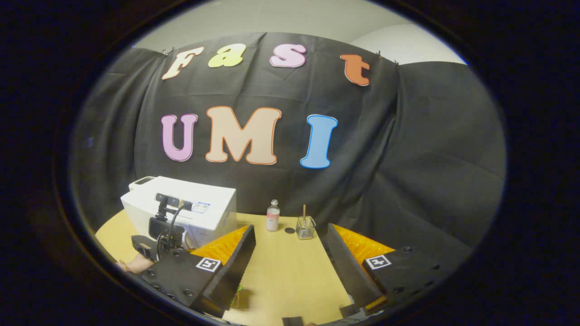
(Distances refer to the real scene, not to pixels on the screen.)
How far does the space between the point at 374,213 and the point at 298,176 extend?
531 millimetres

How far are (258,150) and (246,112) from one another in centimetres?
21.7

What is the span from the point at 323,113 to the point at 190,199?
71.6cm

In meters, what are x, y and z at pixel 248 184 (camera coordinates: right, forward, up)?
(-0.219, 0.724, -0.100)

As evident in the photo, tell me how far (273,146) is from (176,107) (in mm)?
634

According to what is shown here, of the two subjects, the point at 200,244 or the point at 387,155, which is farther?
the point at 387,155

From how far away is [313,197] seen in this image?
2.549 ft

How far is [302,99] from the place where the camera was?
2.050 feet

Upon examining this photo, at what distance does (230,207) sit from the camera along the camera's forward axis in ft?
1.625

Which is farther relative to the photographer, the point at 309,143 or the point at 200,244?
the point at 309,143

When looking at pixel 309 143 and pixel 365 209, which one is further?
pixel 365 209

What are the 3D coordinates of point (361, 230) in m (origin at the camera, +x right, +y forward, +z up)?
(0.471, 0.795, -0.477)

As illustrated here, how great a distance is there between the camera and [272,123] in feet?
2.113

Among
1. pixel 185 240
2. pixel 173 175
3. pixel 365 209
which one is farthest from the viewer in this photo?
pixel 365 209

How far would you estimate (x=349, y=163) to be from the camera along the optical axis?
729mm

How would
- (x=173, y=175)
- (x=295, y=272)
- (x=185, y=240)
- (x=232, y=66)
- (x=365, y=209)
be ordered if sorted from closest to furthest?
(x=185, y=240), (x=295, y=272), (x=232, y=66), (x=173, y=175), (x=365, y=209)

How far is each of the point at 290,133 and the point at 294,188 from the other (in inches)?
12.83

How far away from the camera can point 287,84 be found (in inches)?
23.53

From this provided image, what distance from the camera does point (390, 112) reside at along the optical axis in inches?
26.04

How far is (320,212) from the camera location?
825 mm

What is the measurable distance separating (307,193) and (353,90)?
700 mm

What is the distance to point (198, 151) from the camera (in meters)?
0.640

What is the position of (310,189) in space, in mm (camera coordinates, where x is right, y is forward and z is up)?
(106, 773, -138)
